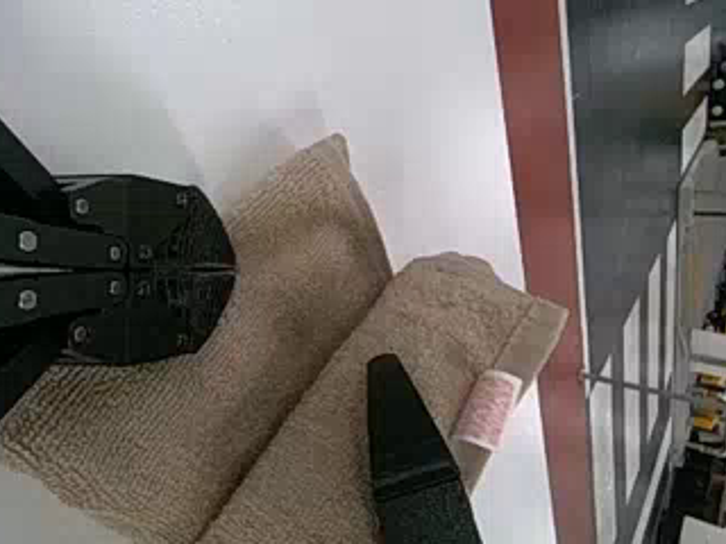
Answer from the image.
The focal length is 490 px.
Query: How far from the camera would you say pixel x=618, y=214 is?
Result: 12.3 feet
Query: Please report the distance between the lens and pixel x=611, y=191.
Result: 11.6 feet
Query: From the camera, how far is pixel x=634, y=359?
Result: 15.0 feet
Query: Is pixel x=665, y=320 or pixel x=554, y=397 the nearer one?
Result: Pixel x=554, y=397
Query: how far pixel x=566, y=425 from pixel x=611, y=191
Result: 5.7 feet
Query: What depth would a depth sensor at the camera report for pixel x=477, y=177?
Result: 1.2 feet
